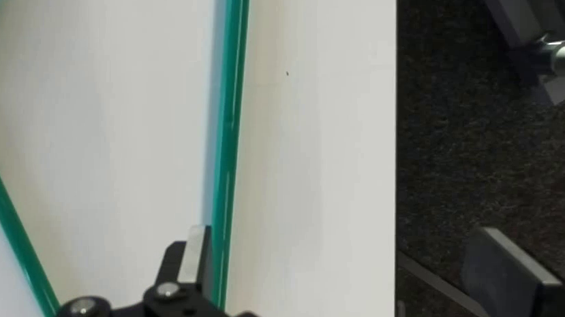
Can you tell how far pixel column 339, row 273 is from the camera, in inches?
8.6 in
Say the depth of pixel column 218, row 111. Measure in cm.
20.1 cm
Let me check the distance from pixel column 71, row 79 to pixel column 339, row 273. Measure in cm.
14.8 cm
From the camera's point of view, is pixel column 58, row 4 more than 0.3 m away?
no
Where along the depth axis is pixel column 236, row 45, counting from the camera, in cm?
19.3 cm
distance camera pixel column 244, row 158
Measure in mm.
206 mm
